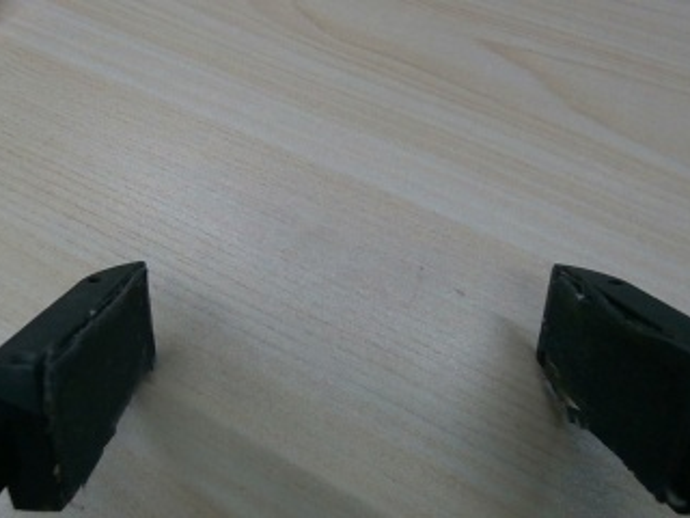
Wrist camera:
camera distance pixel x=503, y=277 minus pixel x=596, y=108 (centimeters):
-2.8
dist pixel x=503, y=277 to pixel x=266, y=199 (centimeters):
6.2
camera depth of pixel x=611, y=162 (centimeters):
13.5
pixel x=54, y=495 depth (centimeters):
5.7
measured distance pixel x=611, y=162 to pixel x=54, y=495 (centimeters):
14.6
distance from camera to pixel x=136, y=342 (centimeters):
7.9
